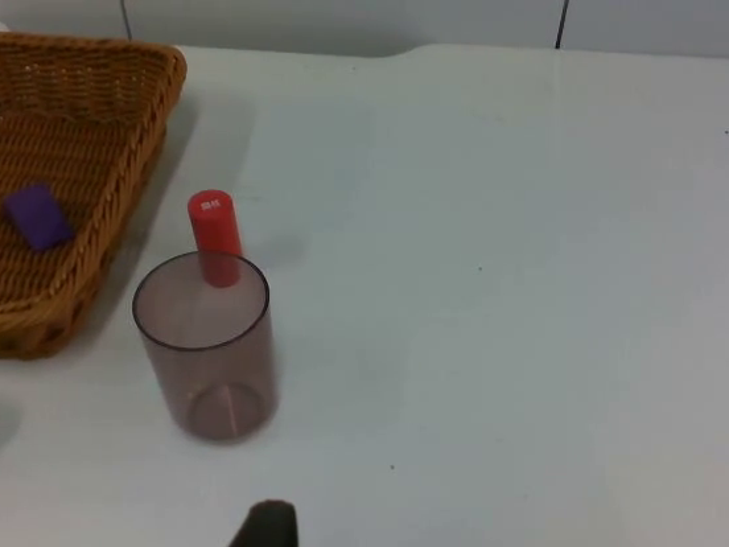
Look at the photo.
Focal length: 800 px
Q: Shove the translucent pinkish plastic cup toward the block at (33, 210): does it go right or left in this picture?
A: left
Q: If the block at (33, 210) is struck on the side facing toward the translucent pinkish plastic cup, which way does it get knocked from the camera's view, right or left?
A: left
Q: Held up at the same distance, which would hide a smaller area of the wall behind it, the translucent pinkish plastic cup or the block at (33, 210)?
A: the block
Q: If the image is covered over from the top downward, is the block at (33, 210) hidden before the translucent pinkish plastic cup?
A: yes
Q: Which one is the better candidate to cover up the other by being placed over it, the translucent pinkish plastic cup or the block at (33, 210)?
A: the translucent pinkish plastic cup
